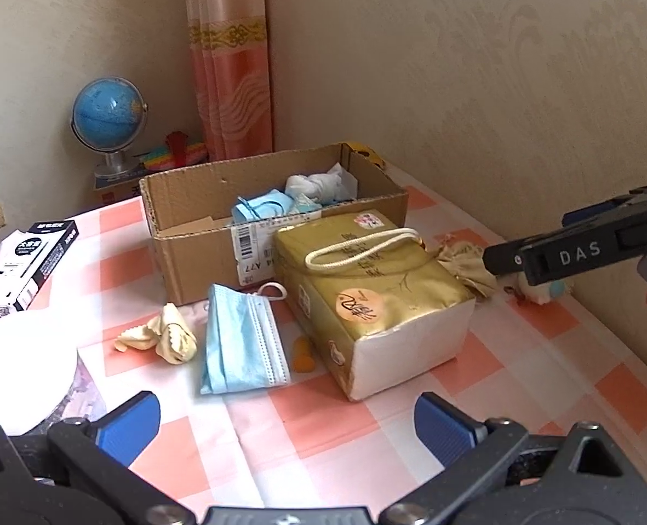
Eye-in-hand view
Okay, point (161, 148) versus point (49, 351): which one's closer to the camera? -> point (49, 351)
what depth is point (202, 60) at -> 851 millimeters
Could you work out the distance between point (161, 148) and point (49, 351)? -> 1107 millimeters
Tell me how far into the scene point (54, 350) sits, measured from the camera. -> 199 millimeters
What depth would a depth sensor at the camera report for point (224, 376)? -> 249 millimeters
